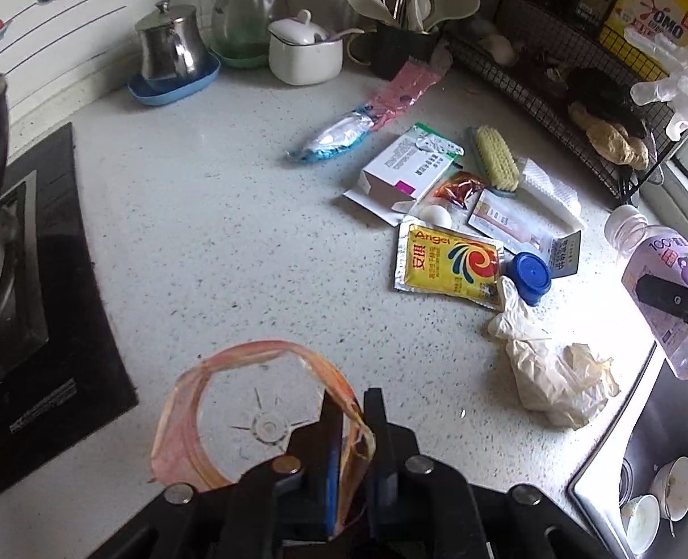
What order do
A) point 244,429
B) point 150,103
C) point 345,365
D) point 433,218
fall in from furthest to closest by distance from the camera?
point 150,103, point 433,218, point 345,365, point 244,429

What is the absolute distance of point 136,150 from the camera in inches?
12.26

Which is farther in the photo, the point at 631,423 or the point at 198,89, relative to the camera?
the point at 198,89

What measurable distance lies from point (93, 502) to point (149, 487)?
0.05 m

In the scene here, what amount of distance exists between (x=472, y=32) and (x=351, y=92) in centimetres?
24.4

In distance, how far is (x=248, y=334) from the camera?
23.3 cm

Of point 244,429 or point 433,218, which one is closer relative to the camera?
point 244,429

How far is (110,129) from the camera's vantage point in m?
0.33

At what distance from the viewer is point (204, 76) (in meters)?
0.36

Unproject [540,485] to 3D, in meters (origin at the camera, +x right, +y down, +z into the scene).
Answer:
(0.149, 0.153, 0.196)

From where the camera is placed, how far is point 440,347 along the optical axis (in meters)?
0.24

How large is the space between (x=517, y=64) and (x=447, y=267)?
14.61 inches

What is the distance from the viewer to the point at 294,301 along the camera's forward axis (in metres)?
0.25

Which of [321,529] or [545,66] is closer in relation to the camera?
[321,529]

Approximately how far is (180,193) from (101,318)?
0.436 feet

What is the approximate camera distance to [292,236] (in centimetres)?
27.6

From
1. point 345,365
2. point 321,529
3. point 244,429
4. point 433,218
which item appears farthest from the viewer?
point 433,218

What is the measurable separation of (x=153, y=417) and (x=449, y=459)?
0.673ft

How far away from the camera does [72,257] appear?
239mm

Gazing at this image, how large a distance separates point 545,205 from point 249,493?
0.38m

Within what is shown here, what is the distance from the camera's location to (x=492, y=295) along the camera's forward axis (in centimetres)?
26.5

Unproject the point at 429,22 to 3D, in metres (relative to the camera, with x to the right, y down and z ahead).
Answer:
(0.112, -0.352, 0.363)

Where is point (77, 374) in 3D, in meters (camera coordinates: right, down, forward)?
(-0.202, 0.067, 0.196)
